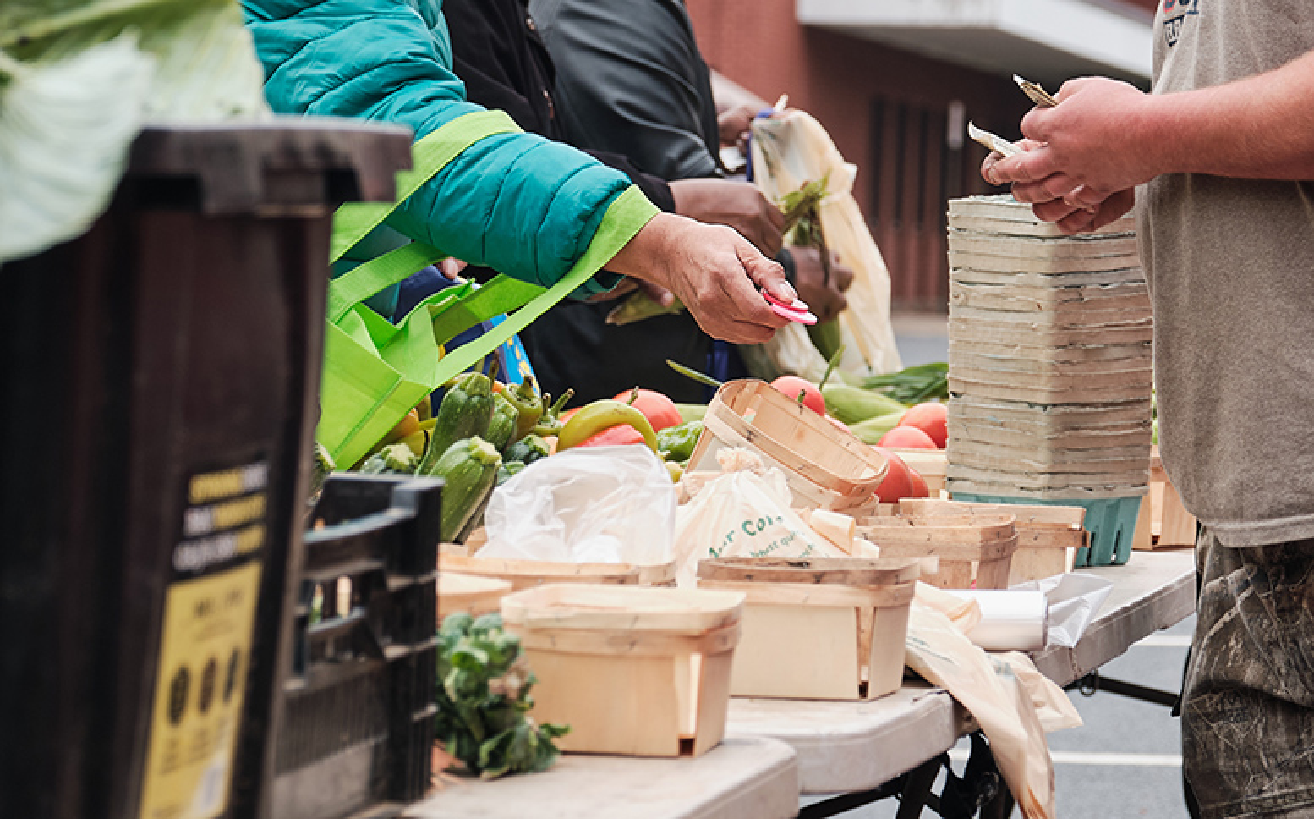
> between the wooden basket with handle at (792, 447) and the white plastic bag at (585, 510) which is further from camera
The wooden basket with handle.
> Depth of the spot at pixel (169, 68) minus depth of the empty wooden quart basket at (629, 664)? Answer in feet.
-0.9 ft.
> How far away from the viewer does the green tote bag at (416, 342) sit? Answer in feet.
6.3 ft.
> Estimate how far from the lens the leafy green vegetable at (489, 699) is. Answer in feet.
4.5 ft.
